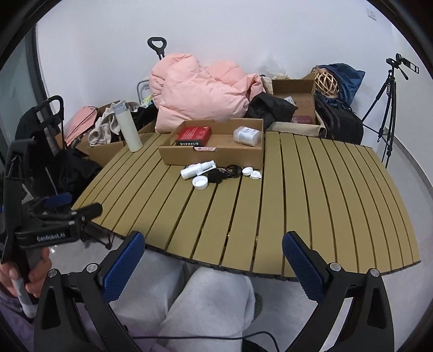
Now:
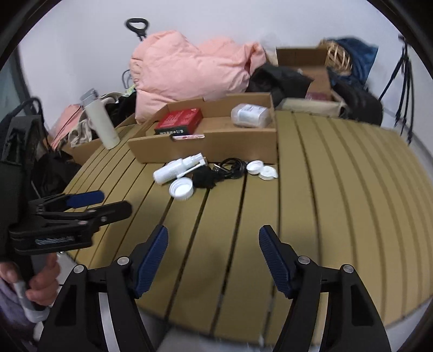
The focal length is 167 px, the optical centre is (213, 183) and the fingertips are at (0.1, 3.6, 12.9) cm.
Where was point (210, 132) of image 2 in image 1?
[221, 147]
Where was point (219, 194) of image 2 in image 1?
[224, 186]
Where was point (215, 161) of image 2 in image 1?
[222, 166]
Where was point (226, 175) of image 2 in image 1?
[229, 175]
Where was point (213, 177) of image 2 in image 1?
[221, 176]
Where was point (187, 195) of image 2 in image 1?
[204, 186]
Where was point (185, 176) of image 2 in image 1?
[202, 174]
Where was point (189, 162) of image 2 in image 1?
[205, 165]
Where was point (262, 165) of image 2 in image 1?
[252, 170]
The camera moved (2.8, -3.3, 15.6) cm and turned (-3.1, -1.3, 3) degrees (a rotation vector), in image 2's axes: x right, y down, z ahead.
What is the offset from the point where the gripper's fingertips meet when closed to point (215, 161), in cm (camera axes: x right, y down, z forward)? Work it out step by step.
Same point in image 1: (222, 166)
Lens distortion: too large to triangulate
Estimated depth ≈ 31.1 cm
Right of the camera = (x - centre x) * depth / focal length = (215 - 213) * 31.1 / 167 = 0.4 cm
Down from the camera = (y - centre y) * depth / focal length = (161 - 183) * 31.1 / 167 = -4.1 cm
From the fingertips = (right, down, depth) - fingertips = (0.4, -4.1, 31.1) - (0.1, 3.6, 12.9) = (0.3, -7.7, 18.2) cm
Is that point where the fingertips would close? no
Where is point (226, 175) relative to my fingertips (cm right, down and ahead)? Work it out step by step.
Same point in image 1: (229, 175)
Lens distortion: small
Without the rotation = (229, 175) rotated by (3.1, 1.3, -3) degrees = (232, 165)
Disparity in y = 165 - 175 = -10 px
Pixels from centre = 165 - 183 = -18 px
Depth = (focal length * move down - pixels from centre * move ahead) / disparity = (167 * (-3.3) - (-18) * 15.6) / (-10) = (-551.1 - (-280.8)) / (-10) = -270.3 / (-10) = 27.0 cm
Right of the camera = (x - centre x) * depth / focal length = (226 - 213) * 27.0 / 167 = 2.1 cm
Down from the camera = (y - centre y) * depth / focal length = (175 - 183) * 27.0 / 167 = -1.3 cm
From the fingertips = (right, down, depth) - fingertips = (2.1, -1.3, 27.0) - (0.1, 3.6, 12.9) = (2.0, -4.9, 14.1) cm
Is that point where the fingertips would close? no
